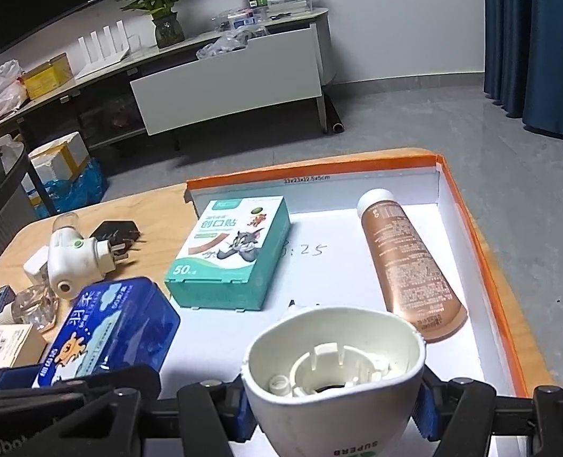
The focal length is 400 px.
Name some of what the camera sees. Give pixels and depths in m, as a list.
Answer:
- bandage box (230, 259): 0.285 m

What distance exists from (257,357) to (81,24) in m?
1.878

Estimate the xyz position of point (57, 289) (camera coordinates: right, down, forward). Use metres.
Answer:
(-0.211, 0.050, 0.325)

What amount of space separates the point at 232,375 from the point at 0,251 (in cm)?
62.2

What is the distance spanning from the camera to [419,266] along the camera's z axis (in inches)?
10.02

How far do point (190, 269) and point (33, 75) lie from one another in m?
1.664

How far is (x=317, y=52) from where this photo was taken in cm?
118.7

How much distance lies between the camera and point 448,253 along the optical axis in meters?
0.286

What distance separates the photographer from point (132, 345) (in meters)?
0.167

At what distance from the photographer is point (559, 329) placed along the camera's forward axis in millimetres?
606

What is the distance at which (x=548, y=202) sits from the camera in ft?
2.966

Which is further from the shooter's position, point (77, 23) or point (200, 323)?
point (77, 23)

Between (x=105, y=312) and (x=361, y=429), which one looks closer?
(x=361, y=429)

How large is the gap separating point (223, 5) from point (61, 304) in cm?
151.7

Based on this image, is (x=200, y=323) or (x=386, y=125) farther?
(x=386, y=125)

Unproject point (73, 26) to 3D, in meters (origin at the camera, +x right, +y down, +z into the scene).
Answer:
(-0.960, -0.924, 1.445)

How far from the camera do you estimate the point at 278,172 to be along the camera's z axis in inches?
13.85

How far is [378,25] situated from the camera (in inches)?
59.63
